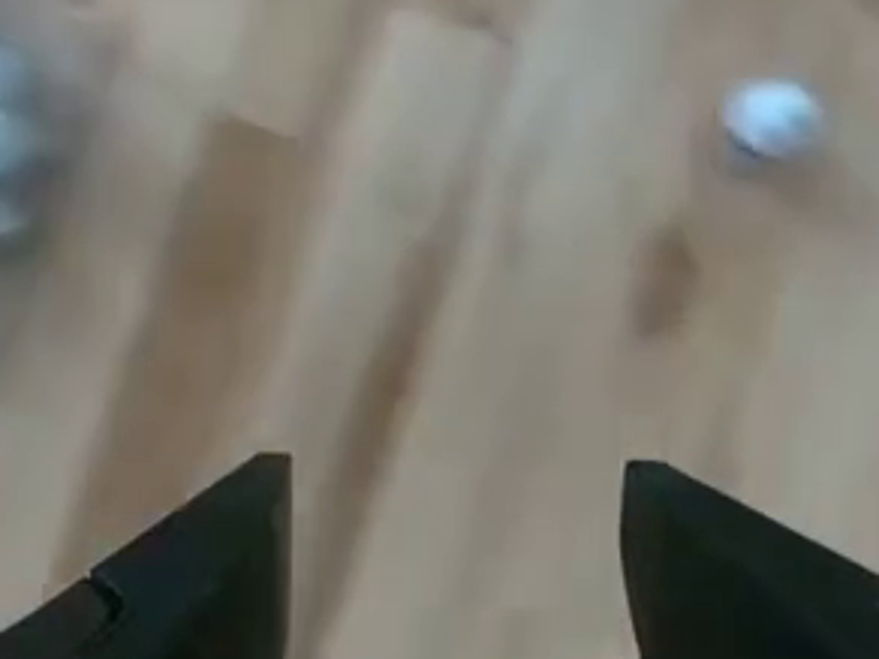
<question>Looking at the picture, what's the actual width of the small white-capped bottle seen at (772, 115)? Reply in plain English.</question>
<answer>The real-world width of the small white-capped bottle seen at (772, 115) is close to 1.0 in.</answer>
